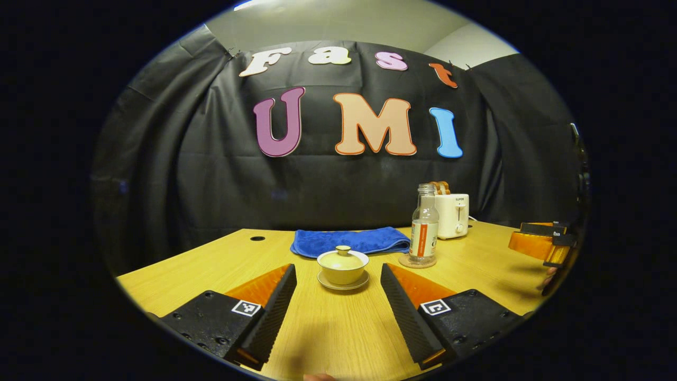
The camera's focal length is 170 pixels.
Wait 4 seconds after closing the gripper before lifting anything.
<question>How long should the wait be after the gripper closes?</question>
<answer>4 seconds</answer>
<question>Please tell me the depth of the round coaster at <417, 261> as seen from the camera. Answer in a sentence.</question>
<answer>I'd estimate 32 cm.</answer>
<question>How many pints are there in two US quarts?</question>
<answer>Four pints</answer>
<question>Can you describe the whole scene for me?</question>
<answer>A wooden table stands in front of a black curtain decorated with colourful letters. On the table are a lidded cup on a saucer, a blue cloth, a clear bottle and a white toaster. Two black and orange gripper jaws reach in from the bottom of the view.</answer>
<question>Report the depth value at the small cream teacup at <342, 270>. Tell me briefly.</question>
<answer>Close to 23 cm.</answer>
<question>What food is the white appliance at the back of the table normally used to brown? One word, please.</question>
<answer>Bread</answer>
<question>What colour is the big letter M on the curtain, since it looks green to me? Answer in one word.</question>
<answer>Orange</answer>
